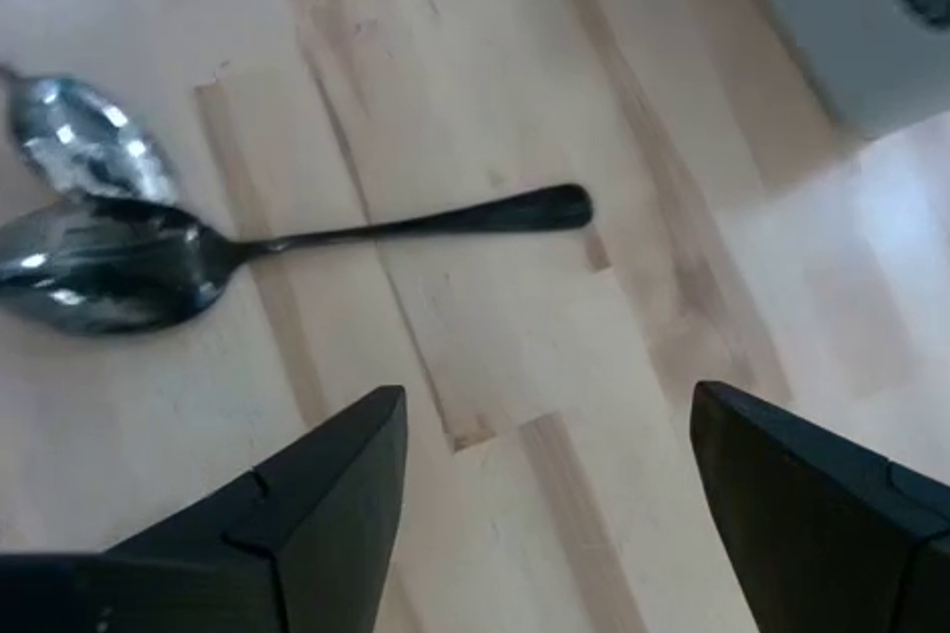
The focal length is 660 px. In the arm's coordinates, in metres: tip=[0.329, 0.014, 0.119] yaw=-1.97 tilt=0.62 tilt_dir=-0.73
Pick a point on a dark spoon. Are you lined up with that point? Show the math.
Dark spoon: at (126, 271)
Going straight down, the gripper lands at: (448, 440)
Gap right in the picture ≈ -0.102 m
Gap up in the picture ≈ 0.048 m
Picture right, in the arm's axes = (cos(yaw), sin(yaw)) = (cos(-1.97), sin(-1.97)) = (-0.389, -0.921)
Picture up, in the arm's axes = (-sin(yaw), cos(yaw)) = (0.921, -0.389)
Move = gap right × picture right + gap up × picture up = -0.102 × (-0.389, -0.921) + 0.048 × (0.921, -0.389) = (0.084, 0.075) m
Target = tip + move = (0.329, 0.014) + (0.084, 0.075) = (0.413, 0.089) m
Distance to move = √(0.084² + 0.075²) = 0.113 m
Lined up (within 0.02 m)? 0.113 ≥ 0.02, so no
